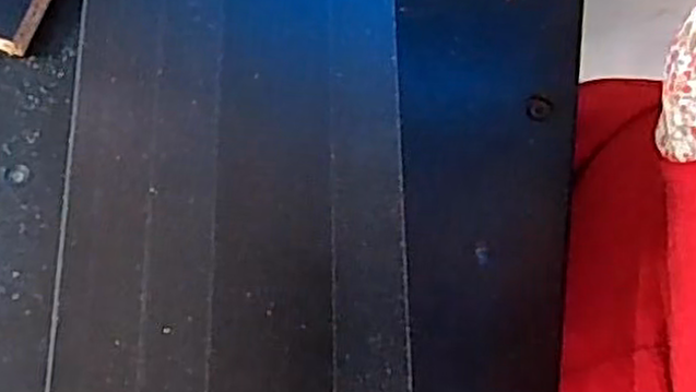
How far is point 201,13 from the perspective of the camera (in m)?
0.222

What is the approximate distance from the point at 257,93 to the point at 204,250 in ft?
0.150

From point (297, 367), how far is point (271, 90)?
75 mm

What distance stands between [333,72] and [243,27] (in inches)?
1.14

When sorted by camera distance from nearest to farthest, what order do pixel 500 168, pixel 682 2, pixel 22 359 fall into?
pixel 22 359 → pixel 500 168 → pixel 682 2

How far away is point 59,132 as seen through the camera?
355 mm

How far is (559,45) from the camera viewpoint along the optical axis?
14.87 inches

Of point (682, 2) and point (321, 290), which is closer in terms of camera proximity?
point (321, 290)

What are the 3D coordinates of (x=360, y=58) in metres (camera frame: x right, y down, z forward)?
(0.003, -0.039, 0.221)

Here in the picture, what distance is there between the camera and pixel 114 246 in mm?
204

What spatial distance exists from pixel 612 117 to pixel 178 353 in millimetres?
363

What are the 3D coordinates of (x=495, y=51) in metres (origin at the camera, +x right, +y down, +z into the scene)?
(0.070, -0.069, 0.376)

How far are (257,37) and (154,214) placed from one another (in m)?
0.058

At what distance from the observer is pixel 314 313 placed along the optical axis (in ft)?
0.663

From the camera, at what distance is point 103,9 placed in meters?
0.219

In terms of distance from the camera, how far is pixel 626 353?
1.264ft

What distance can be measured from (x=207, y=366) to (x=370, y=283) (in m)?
0.046

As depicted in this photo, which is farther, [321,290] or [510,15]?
[510,15]

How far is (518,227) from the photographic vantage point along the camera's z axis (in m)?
0.359

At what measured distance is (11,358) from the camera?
12.98 inches

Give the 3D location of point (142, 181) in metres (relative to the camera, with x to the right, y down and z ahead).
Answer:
(-0.054, -0.004, 0.208)

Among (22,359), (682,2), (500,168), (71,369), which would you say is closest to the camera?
(71,369)
